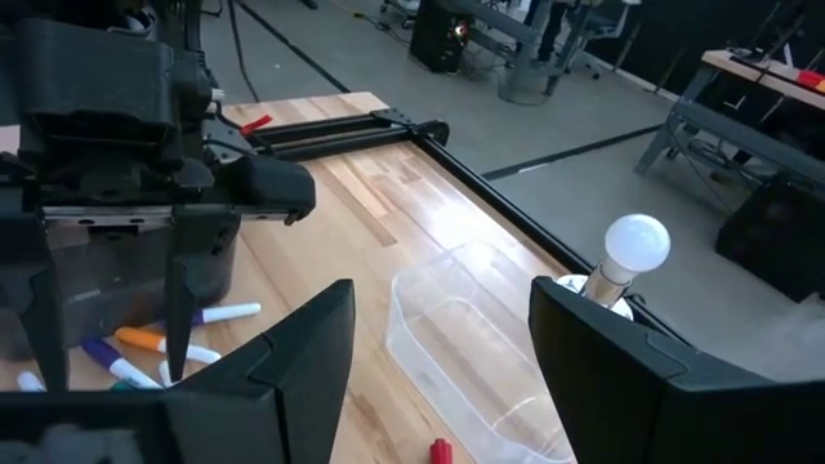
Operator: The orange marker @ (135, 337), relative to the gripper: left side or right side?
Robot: left
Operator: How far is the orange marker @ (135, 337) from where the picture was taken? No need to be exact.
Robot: 351 millimetres
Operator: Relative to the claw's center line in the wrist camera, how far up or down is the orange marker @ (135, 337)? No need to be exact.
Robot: down: 154 millimetres
